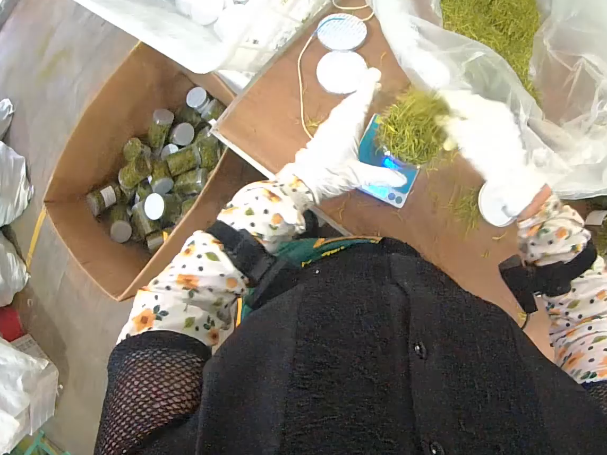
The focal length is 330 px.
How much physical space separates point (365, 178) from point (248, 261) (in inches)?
6.25

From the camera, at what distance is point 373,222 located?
52.2 centimetres

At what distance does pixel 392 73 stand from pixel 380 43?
0.061m

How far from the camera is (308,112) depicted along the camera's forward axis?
0.512 metres

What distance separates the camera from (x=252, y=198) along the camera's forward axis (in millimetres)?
342

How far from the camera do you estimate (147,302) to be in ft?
0.903

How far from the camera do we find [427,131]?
1.155 feet

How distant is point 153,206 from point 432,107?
0.932 m

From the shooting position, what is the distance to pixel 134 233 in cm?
112.6

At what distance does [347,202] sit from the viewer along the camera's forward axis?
0.519 m

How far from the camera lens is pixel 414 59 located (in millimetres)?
432

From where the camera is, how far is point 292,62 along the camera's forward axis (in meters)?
0.513

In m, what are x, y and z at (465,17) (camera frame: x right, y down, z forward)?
(0.283, -0.413, 0.474)

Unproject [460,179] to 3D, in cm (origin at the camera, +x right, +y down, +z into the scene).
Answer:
(25.6, -8.2, 49.3)

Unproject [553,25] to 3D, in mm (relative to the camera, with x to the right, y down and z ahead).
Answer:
(403, -368, 360)

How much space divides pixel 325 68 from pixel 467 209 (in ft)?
1.108

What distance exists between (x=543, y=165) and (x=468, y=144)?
186 mm

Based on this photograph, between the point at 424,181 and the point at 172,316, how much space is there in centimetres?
42.4
